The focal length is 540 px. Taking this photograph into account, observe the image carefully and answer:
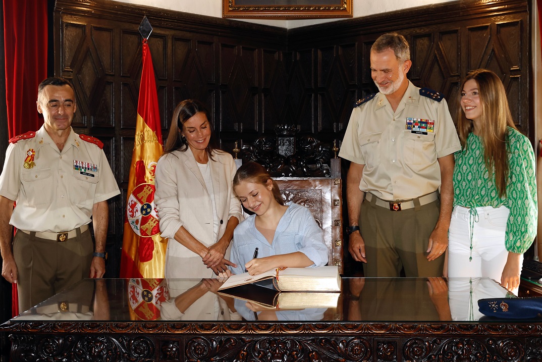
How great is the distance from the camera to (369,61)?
16.4 feet

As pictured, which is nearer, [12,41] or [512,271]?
[512,271]

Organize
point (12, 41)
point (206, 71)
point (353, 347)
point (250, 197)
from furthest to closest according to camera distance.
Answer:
point (206, 71)
point (12, 41)
point (250, 197)
point (353, 347)

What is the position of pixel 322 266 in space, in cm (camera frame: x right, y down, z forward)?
(22, 37, 236)

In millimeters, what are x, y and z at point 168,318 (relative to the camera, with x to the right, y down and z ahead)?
(-337, 454, 1785)

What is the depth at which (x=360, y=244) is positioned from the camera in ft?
10.1

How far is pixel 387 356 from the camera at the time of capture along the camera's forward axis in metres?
1.72

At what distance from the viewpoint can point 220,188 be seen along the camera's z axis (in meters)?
3.08

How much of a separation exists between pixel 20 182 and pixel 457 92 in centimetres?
352

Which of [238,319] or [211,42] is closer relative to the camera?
[238,319]

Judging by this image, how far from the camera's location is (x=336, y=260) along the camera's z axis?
3572 mm

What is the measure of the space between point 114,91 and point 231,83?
1121 millimetres

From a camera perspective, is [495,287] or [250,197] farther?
[250,197]

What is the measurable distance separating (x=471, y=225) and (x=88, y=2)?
3447 millimetres

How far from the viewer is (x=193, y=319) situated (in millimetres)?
1764

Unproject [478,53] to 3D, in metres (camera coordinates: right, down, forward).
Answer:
(1.73, -1.07, 4.53)

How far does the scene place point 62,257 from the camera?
124 inches

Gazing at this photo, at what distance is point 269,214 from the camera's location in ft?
8.91

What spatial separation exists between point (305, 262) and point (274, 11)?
331cm

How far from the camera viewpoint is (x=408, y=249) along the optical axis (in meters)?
2.97

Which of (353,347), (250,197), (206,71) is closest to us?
(353,347)

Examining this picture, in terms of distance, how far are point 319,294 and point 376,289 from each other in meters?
0.25

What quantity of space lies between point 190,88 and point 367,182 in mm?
2421
